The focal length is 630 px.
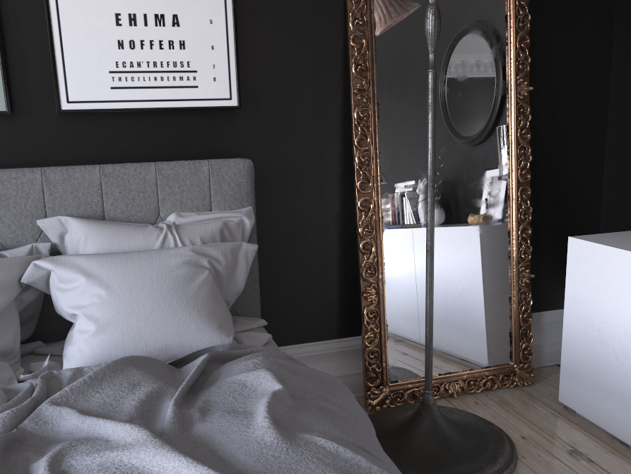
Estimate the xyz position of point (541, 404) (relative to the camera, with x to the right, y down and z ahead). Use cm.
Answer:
(116, 86, 320)

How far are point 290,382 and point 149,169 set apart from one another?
126 centimetres

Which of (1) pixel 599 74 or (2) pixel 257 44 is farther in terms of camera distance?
(1) pixel 599 74

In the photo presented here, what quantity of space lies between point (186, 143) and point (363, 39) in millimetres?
965

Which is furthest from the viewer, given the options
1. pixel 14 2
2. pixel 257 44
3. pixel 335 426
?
pixel 257 44

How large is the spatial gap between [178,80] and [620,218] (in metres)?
2.50

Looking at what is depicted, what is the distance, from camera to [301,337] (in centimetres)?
323

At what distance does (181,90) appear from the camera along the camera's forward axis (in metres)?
2.81

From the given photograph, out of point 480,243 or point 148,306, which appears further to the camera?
point 480,243

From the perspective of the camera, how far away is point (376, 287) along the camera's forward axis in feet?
10.2

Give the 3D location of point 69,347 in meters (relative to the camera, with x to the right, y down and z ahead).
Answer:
(-0.87, 0.39, 2.20)

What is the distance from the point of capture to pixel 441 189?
3.20 metres

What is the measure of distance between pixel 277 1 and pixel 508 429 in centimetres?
227

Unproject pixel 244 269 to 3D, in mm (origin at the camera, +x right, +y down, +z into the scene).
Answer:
(-293, 135, 2568)

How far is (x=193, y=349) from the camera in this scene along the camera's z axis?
2.22 meters

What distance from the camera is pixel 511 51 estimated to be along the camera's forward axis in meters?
3.24

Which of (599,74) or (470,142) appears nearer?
(470,142)

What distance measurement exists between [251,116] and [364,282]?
0.97 m

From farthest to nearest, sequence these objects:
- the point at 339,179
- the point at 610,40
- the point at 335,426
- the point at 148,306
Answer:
the point at 610,40 → the point at 339,179 → the point at 148,306 → the point at 335,426

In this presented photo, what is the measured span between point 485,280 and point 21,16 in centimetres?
250

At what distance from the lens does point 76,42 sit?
2.66 metres

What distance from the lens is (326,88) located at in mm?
3060

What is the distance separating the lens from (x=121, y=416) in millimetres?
1686
